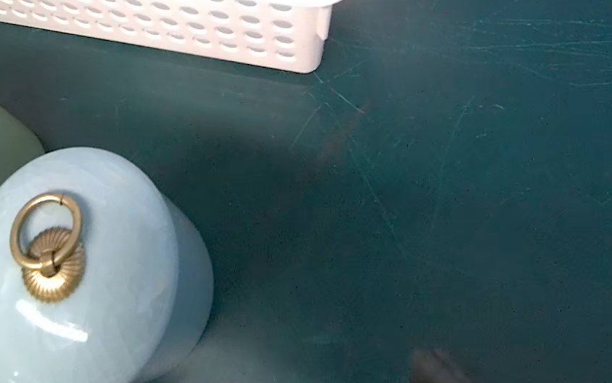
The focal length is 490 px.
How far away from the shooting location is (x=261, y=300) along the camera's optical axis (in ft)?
0.80

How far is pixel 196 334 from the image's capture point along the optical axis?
22.4 cm

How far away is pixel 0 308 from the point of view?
14.9 centimetres

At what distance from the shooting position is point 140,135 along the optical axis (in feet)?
0.85

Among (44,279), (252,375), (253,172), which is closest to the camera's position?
(44,279)

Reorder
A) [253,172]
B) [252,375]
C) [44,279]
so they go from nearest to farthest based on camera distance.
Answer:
[44,279] → [252,375] → [253,172]

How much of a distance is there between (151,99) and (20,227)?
0.426 feet

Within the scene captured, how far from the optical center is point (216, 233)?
0.25 metres

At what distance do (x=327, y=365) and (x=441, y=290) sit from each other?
60mm

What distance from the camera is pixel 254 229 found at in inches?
9.93

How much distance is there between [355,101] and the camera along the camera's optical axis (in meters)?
0.27

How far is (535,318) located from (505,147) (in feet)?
0.23

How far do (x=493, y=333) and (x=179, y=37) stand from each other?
191 mm

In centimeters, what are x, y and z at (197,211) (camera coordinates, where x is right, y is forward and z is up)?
(-5.7, 25.3, -0.9)

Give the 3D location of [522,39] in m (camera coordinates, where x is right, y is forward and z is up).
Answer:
(0.105, 0.280, 0.074)

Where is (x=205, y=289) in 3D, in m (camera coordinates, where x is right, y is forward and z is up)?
(-0.046, 0.222, -0.040)

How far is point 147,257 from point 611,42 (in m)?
0.25

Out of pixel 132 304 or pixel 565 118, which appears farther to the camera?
pixel 565 118

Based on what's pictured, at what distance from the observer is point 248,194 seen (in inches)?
10.08

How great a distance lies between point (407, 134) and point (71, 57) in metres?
0.20

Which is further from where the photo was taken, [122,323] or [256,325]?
[256,325]

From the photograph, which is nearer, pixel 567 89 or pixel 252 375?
pixel 252 375

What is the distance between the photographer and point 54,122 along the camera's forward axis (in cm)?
26.0
